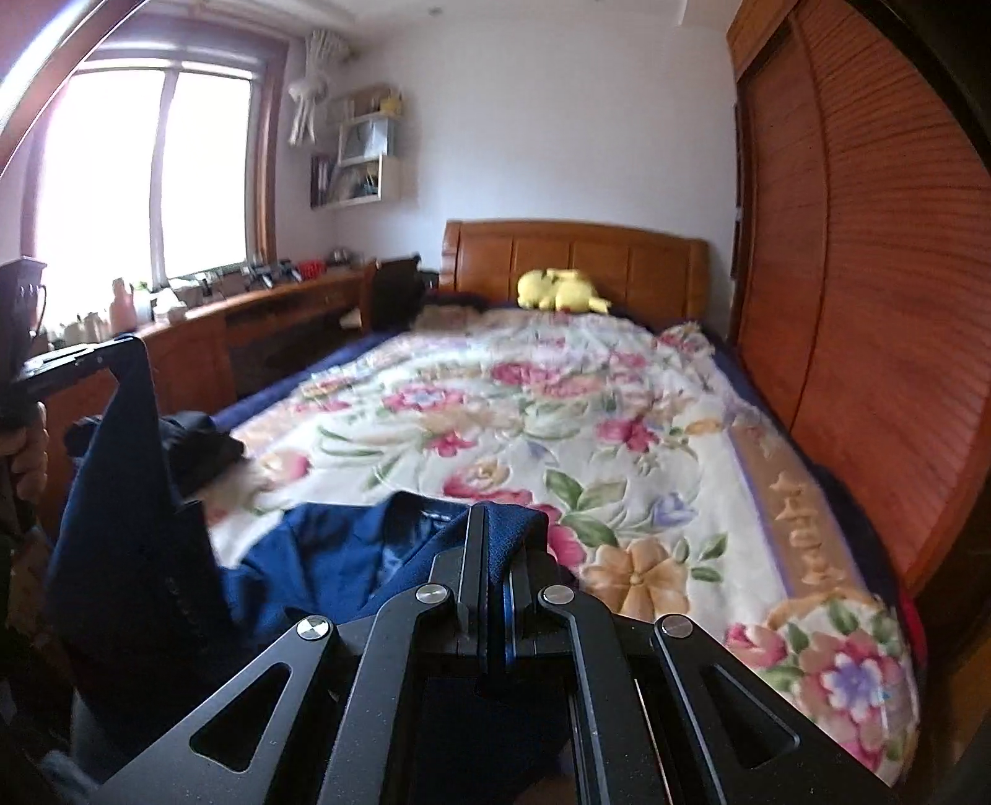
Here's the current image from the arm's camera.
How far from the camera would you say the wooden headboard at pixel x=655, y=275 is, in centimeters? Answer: Close to 171.4 cm.
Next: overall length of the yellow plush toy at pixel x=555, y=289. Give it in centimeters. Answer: around 37.1 cm
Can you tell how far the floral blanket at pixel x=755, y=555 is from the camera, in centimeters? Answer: I'd estimate 44.5 cm.
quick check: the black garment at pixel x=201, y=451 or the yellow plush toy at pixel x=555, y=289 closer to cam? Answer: The black garment is in front.
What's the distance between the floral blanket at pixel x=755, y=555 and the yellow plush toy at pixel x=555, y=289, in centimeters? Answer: Looks like 153.2 cm.
